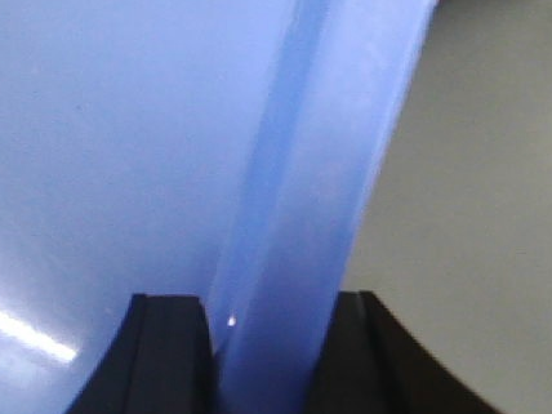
Q1. For this image, is the blue tray seen at x=30, y=107 less than 7.9 cm away from the camera? Answer in JSON.
A1. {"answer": false}

Q2. Can you measure point x=417, y=324 to the blue tray seen at x=30, y=107 (cm)? Answer in JSON.
A2. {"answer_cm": 112.0}

Q3. From where this photo was taken, how far away is point x=27, y=87 (cm)? Answer in JSON.
A3. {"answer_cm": 16.2}

Q4. If you measured from the camera, would point x=81, y=355 or point x=301, y=62 be closer? Answer in JSON.
A4. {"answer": "point x=301, y=62"}

Q5. Need to know how much deeper point x=422, y=311 is than point x=356, y=71. Measure in cm. Answer in JSON.
A5. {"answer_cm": 107.7}

Q6. Camera-to-point x=417, y=324 range (cm)? Answer in JSON.
A6. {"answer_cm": 120.9}

Q7. What's the distance to point x=141, y=246 from the camera position (cm)? Answer in JSON.
A7. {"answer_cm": 16.8}

